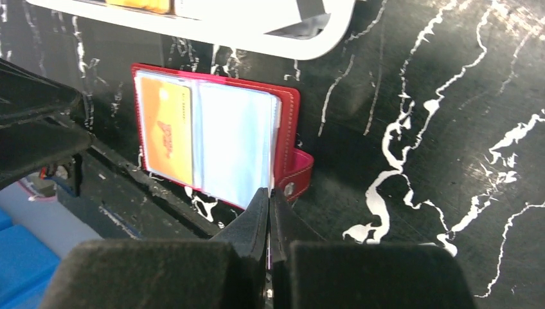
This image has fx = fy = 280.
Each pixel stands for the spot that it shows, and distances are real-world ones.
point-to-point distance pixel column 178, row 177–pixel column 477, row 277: 23 cm
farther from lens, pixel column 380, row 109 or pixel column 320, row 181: pixel column 320, row 181
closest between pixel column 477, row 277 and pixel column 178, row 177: pixel column 477, row 277
